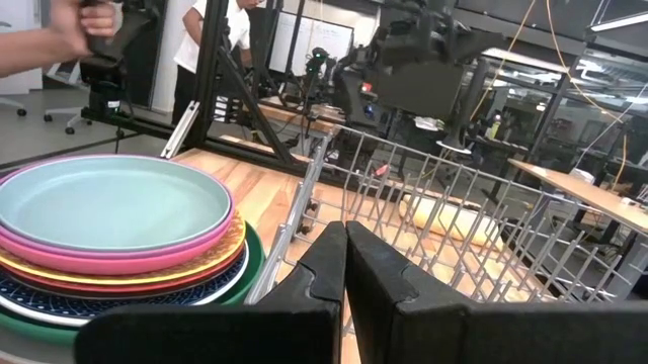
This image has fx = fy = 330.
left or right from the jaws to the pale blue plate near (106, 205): Left.
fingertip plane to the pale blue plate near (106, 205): 18.7 centimetres.
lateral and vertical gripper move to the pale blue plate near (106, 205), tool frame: Left 21.7 centimetres and down 7.9 centimetres.
